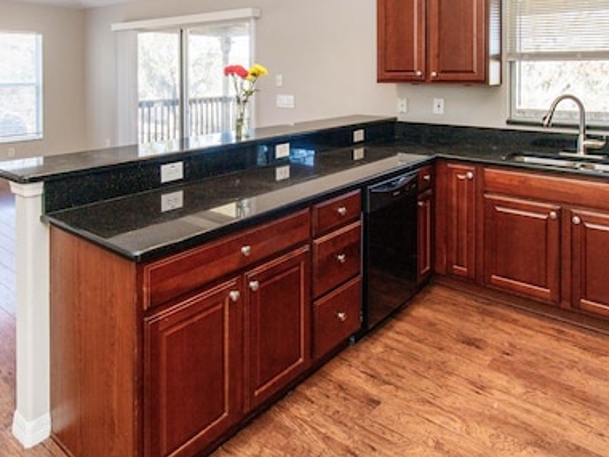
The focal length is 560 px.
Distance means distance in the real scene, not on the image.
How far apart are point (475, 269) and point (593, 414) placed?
4.09ft

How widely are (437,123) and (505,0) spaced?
3.15ft

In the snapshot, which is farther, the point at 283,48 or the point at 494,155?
the point at 283,48

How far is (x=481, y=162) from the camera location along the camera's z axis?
3494mm

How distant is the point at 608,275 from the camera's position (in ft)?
10.4

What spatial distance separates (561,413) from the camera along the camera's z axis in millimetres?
2522

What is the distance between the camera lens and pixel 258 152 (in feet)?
9.98

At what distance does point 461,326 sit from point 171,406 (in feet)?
6.46

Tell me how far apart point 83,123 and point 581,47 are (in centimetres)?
655

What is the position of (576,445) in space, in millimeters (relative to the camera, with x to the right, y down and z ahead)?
(1026, 819, 2307)

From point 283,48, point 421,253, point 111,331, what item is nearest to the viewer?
point 111,331

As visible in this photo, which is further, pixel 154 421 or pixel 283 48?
pixel 283 48

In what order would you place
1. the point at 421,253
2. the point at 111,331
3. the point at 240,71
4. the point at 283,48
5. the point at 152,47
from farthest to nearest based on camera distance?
the point at 152,47 → the point at 283,48 → the point at 421,253 → the point at 240,71 → the point at 111,331

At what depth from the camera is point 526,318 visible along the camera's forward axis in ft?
11.4

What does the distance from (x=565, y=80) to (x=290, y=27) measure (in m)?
2.43

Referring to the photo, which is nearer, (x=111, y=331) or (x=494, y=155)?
(x=111, y=331)

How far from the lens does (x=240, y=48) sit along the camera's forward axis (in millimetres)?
5728

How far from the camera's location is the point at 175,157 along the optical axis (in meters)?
2.50

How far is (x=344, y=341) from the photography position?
113 inches

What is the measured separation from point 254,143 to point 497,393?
5.46 ft

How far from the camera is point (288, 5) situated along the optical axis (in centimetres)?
512

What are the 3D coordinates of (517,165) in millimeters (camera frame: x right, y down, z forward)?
(1219, -371, 3367)

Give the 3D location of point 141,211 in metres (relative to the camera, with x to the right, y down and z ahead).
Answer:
(-0.61, -0.06, 2.07)
